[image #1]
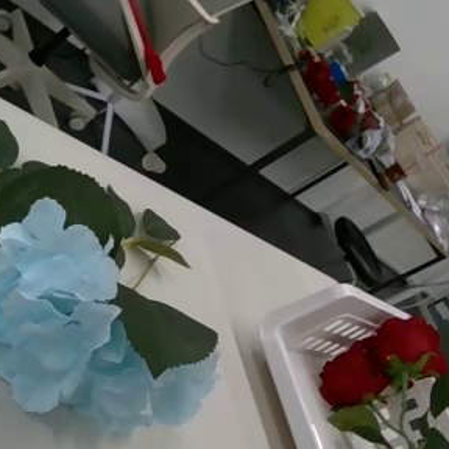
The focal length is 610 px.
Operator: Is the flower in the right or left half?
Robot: right
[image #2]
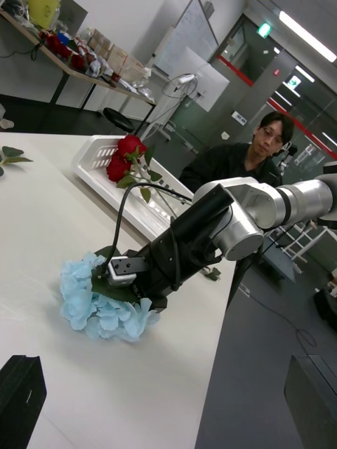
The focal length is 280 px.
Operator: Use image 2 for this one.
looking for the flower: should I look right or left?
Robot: left
